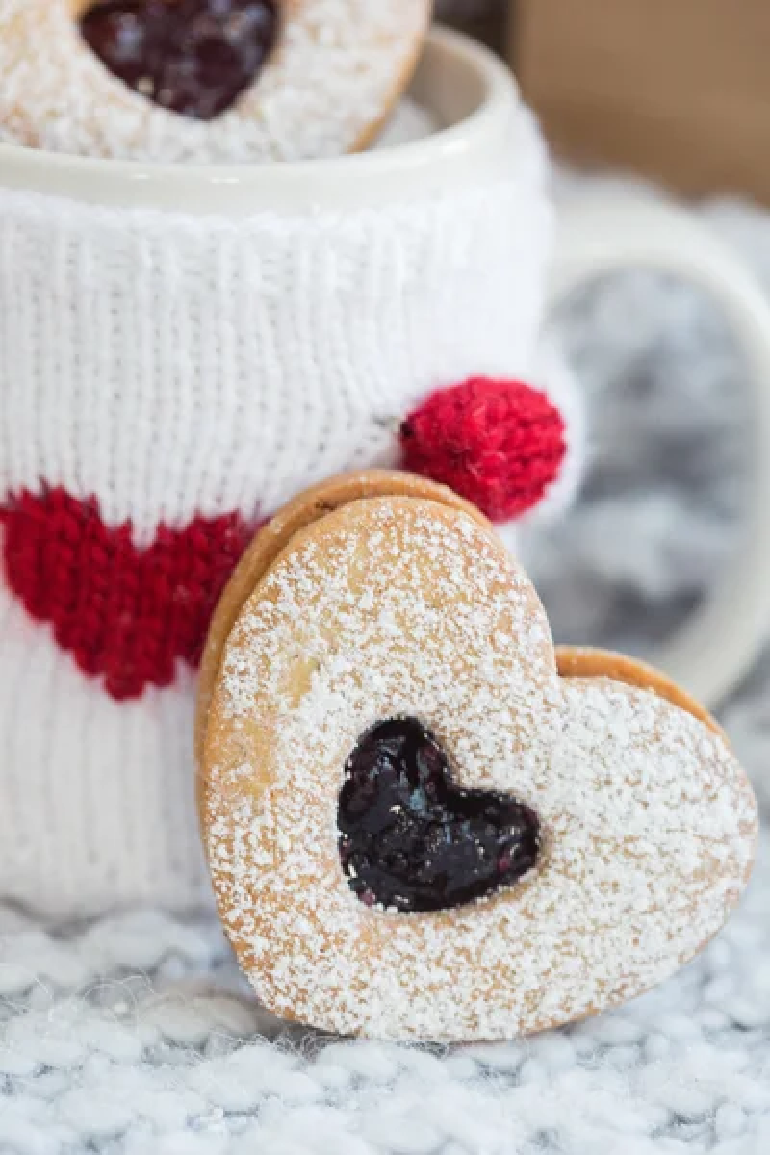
camera range to pixel [638, 857]: 26.0 centimetres
viewer distance to the heart-shaped cookie located at [499, 742]: 25.6 centimetres
the red pom pom z-depth: 26.2 centimetres
